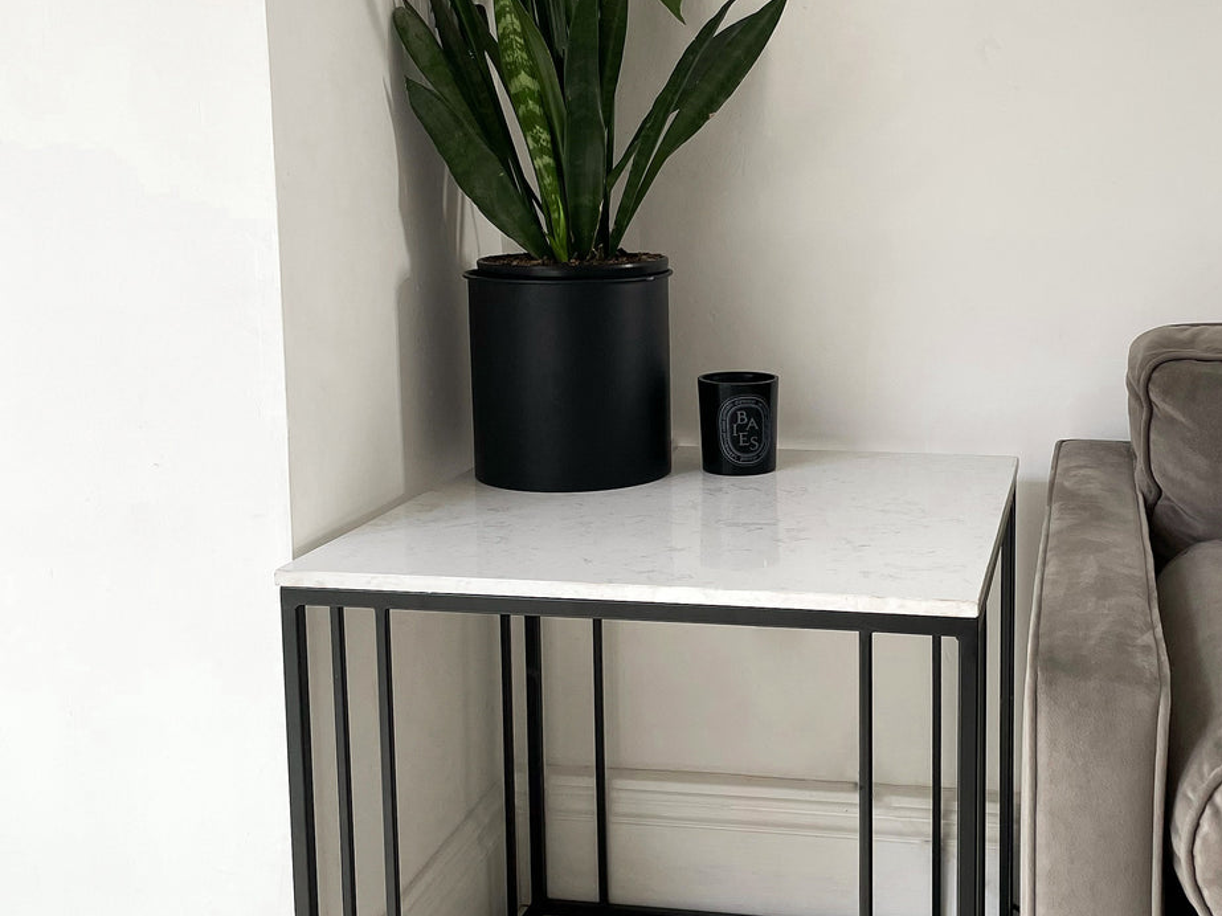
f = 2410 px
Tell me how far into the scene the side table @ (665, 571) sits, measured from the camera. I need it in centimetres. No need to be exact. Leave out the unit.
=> 182
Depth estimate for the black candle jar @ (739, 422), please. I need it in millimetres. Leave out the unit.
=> 2144
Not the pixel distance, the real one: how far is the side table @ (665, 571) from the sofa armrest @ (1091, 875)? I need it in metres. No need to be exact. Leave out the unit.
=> 0.41
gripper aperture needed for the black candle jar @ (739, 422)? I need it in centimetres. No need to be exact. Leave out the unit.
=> 7
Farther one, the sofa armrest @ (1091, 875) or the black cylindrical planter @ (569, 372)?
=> black cylindrical planter
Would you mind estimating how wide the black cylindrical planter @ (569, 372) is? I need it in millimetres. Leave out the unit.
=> 193
